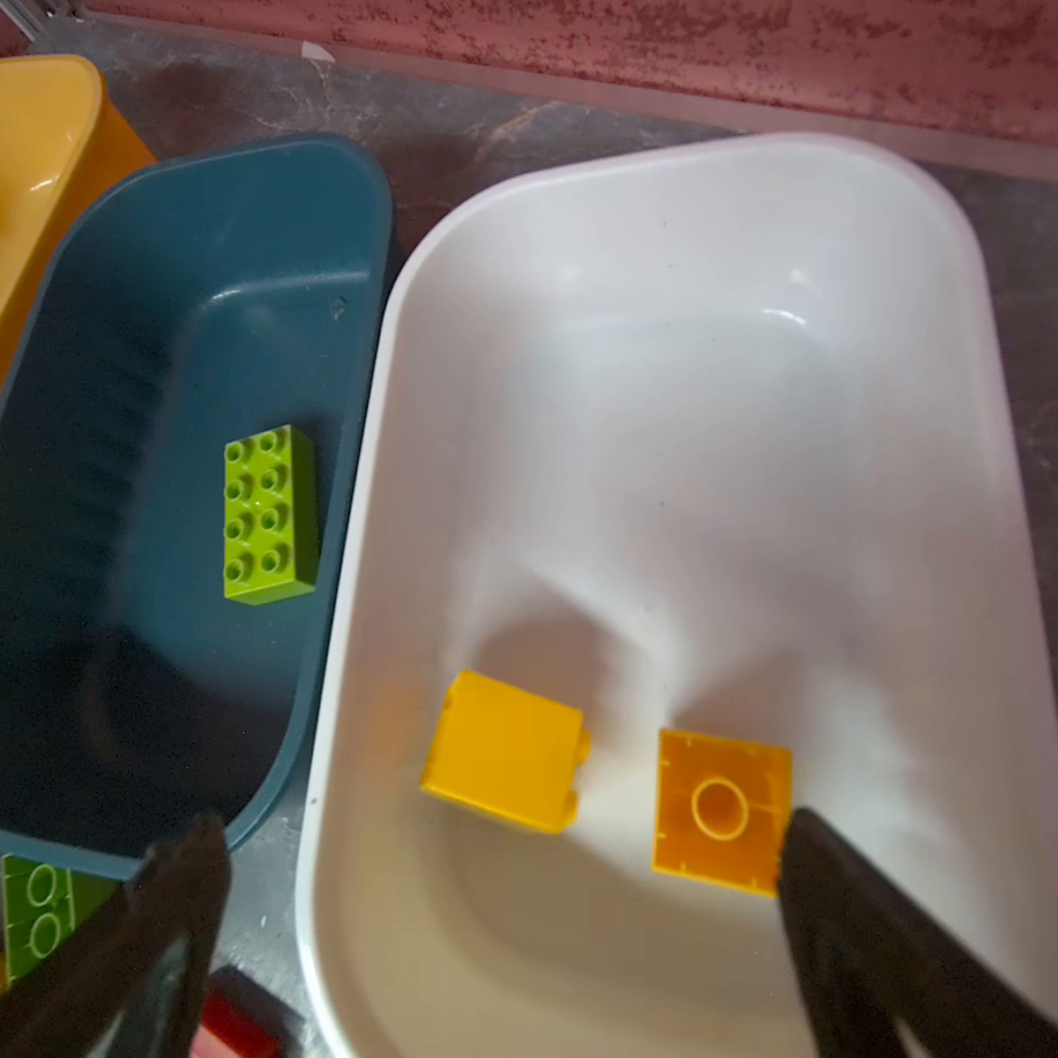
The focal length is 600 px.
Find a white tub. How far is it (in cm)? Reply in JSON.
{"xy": [666, 164], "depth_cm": 18.0}
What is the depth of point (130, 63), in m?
0.41
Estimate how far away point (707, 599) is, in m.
0.20
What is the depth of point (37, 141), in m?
0.36
